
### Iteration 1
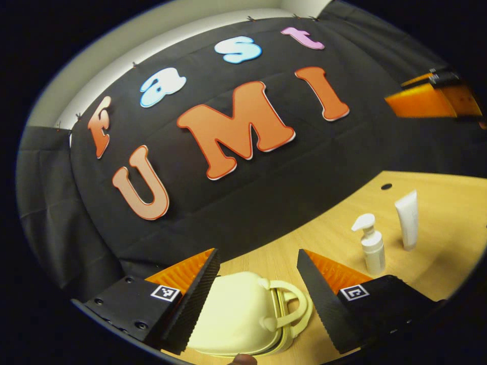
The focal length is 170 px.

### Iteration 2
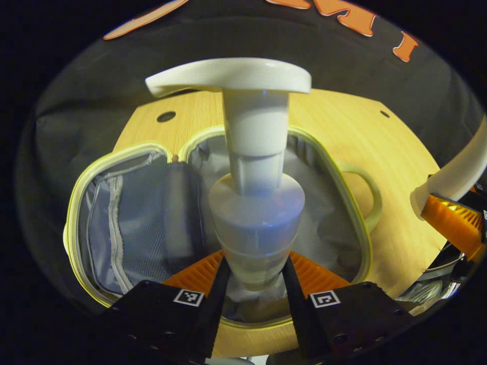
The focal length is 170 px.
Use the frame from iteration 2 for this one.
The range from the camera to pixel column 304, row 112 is forty centimetres.
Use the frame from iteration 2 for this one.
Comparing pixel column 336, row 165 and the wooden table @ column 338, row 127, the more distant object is the wooden table @ column 338, row 127.
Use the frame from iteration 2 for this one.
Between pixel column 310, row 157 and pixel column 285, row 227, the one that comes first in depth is pixel column 285, row 227.
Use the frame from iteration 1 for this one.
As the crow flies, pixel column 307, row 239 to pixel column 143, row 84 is one hundred twelve centimetres.
